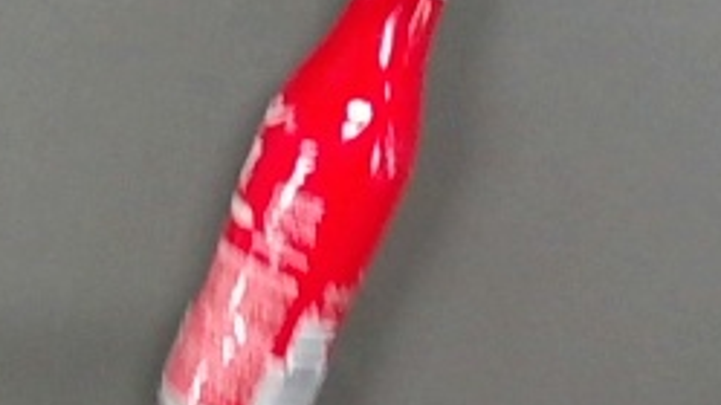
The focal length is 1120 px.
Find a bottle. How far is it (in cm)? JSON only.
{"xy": [325, 172], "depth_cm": 35.4}
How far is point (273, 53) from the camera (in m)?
0.387
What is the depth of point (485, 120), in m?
0.395
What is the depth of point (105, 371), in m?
0.420
